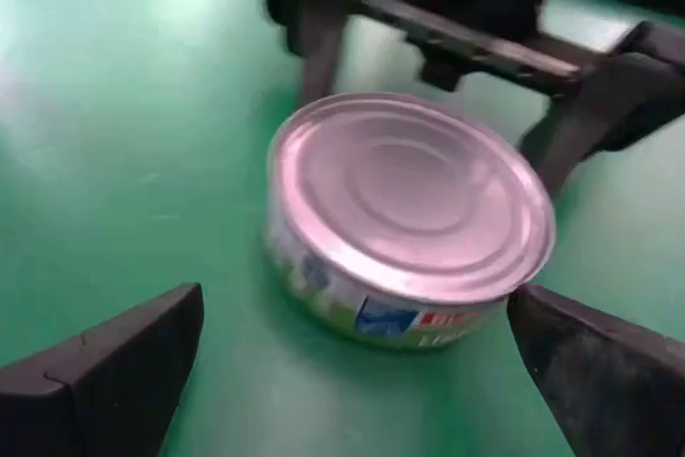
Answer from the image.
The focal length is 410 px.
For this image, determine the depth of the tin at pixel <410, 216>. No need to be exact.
roughly 0.11 meters

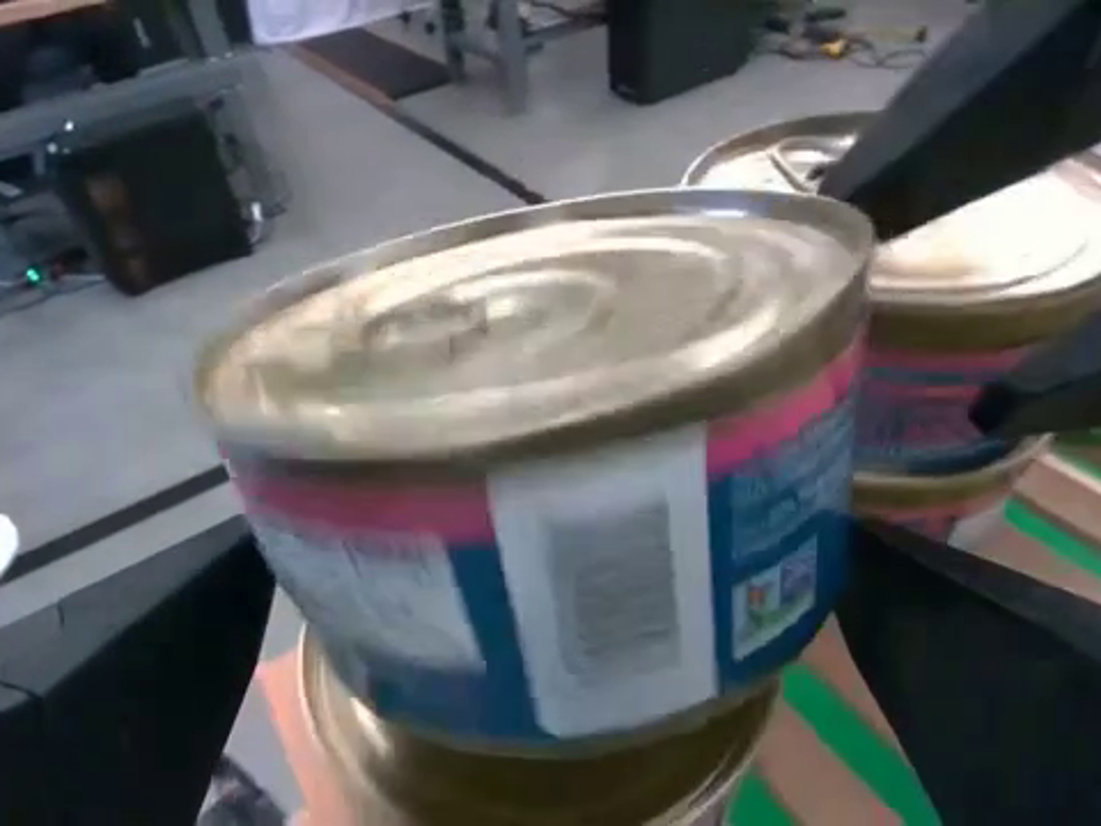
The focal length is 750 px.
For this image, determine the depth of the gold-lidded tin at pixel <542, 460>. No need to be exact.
roughly 0.07 meters

